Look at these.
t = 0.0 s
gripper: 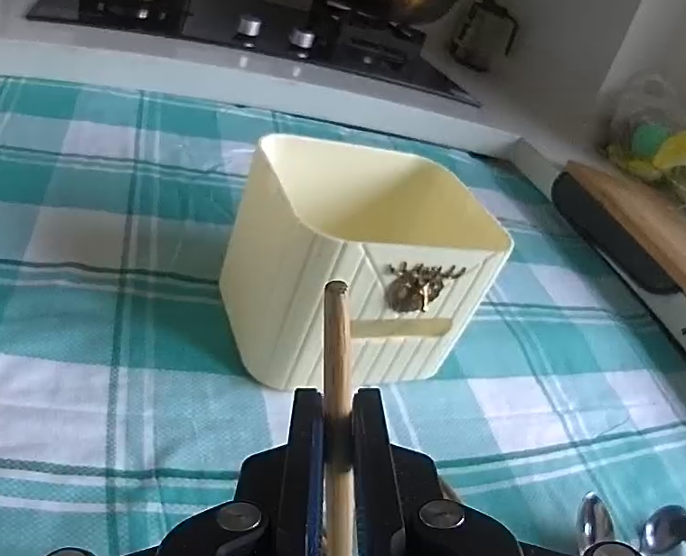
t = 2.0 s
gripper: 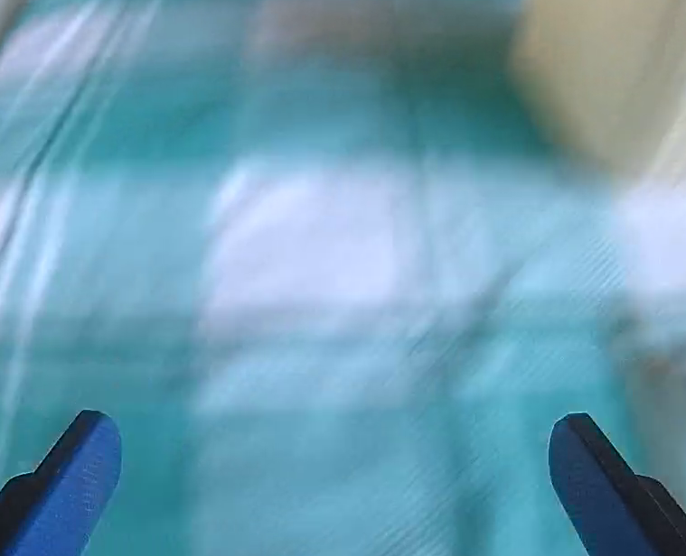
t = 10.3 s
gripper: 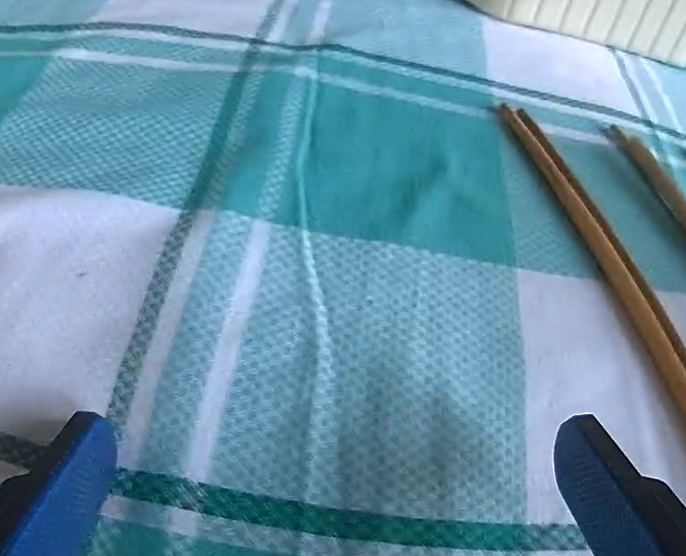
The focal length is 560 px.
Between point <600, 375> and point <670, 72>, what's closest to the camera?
The closer one is point <600, 375>.
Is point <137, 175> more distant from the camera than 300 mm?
no
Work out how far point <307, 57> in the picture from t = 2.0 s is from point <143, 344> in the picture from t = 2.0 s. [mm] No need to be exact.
183 mm
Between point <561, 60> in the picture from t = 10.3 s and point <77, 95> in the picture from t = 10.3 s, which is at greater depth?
The more distant is point <561, 60> in the picture from t = 10.3 s.
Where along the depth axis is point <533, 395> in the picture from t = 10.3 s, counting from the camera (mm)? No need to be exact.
Looks like 137 mm.
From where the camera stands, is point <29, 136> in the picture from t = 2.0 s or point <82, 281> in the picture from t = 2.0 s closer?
Point <82, 281> in the picture from t = 2.0 s is closest.
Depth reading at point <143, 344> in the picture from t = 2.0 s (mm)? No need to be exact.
I'd estimate 192 mm.
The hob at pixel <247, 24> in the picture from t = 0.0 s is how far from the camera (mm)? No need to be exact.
About 771 mm from the camera.
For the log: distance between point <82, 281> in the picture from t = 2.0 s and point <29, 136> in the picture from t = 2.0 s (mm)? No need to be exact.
109 mm or so.
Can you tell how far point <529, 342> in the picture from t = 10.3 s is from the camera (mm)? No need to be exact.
146 mm or so.
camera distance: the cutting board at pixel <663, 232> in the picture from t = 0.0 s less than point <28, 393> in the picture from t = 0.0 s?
no
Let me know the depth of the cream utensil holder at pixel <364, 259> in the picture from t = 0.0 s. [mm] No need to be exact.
About 309 mm from the camera.
